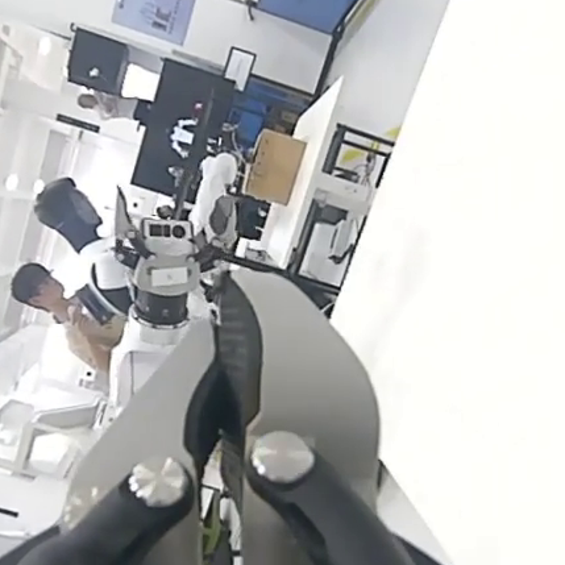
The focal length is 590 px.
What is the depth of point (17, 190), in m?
5.14
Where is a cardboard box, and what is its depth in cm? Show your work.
Position in the image: (273, 170)
Endpoints: (264, 199), (284, 134)
Size in pixels = √((284 - 264)² + (199 - 134)²) = 68 px
Actual size ≈ 23.8 cm
Depth = focal length × actual size / size in pixels = 590 × 23.8 / 68 = 206.5 cm
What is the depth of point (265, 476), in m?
0.08
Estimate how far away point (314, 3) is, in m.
4.62
